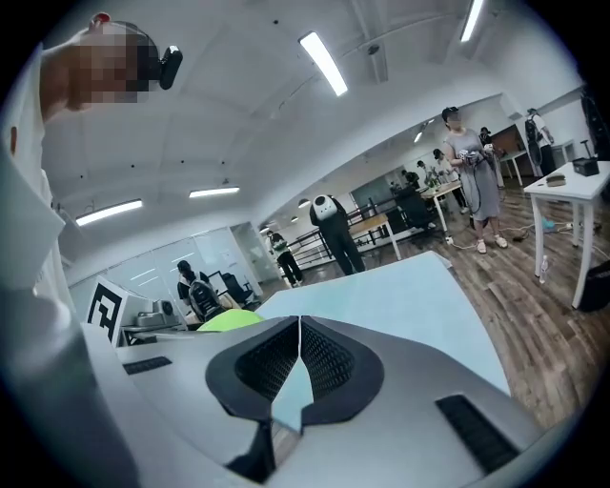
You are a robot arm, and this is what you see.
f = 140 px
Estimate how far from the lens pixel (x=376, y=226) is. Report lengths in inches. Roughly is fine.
around 78 in

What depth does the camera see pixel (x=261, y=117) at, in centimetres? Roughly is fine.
around 222 cm

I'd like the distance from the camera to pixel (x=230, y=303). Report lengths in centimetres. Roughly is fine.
around 238 cm

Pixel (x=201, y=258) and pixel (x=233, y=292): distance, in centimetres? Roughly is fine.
around 110 cm

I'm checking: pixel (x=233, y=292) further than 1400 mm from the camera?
yes

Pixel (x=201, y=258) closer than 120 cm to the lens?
no

